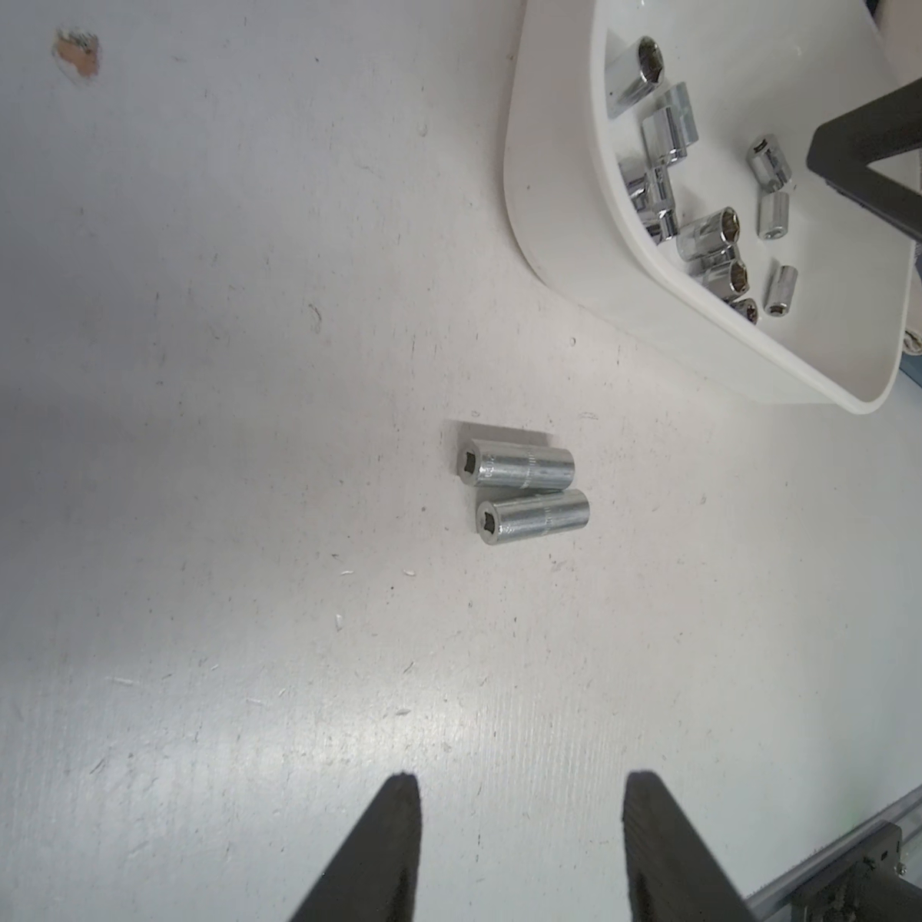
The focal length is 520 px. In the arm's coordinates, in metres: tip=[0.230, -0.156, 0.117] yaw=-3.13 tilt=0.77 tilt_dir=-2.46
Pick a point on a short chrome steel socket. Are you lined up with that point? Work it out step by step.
Short chrome steel socket: at (635, 71)
Going straight down, the gripper lands at: (308, 639)
Error right in the image ~ 0.132 m
Error up in the image ~ 0.213 m
Image right, in the arm's axes = (cos(yaw), sin(yaw)) = (cos(-3.13), sin(-3.13)) = (-1.000, -0.012)
Image up, in the arm's axes = (-sin(yaw), cos(yaw)) = (0.012, -1.000)
Move = error right * image right + error up * image up = 0.132 * (-1.000, -0.012) + 0.213 * (0.012, -1.000) = (-0.129, -0.215) m
Target = tip + move = (0.230, -0.156) + (-0.129, -0.215) = (0.101, -0.371) m
Distance to move = sqrt((-0.129)**2 + (-0.215)**2) = 0.251 m
Lined up (within 0.02 m)? 0.251 >= 0.02, so no
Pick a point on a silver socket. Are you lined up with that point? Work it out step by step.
Silver socket: at (553, 513)
Going straight down, the gripper lands at: (308, 639)
Error right in the image ~ 0.096 m
Error up in the image ~ 0.036 m
Image right, in the arm's axes = (cos(yaw), sin(yaw)) = (cos(-3.13), sin(-3.13)) = (-1.000, -0.012)
Image up, in the arm's axes = (-sin(yaw), cos(yaw)) = (0.012, -1.000)
Move = error right * image right + error up * image up = 0.096 * (-1.000, -0.012) + 0.036 * (0.012, -1.000) = (-0.096, -0.037) m
Target = tip + move = (0.230, -0.156) + (-0.096, -0.037) = (0.134, -0.193) m
Distance to move = sqrt((-0.096)**2 + (-0.037)**2) = 0.103 m
Lined up (within 0.02 m)? 0.103 >= 0.02, so no
